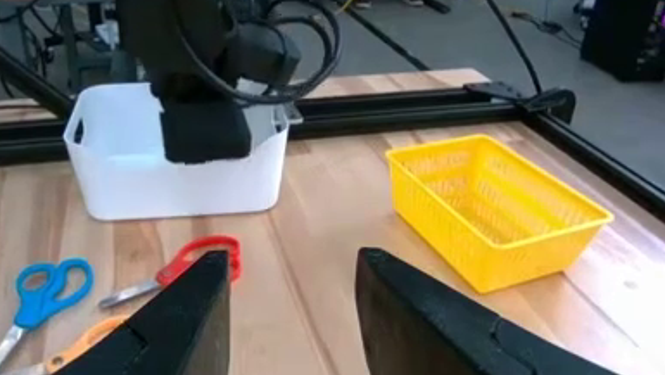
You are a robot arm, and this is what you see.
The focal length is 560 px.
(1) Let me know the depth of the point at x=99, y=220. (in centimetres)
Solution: 48.8
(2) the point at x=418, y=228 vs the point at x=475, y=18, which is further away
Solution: point at x=475, y=18
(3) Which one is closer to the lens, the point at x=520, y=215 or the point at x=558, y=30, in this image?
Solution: point at x=520, y=215
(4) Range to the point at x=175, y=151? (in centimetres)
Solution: 37.5
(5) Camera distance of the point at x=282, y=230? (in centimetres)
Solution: 50.0
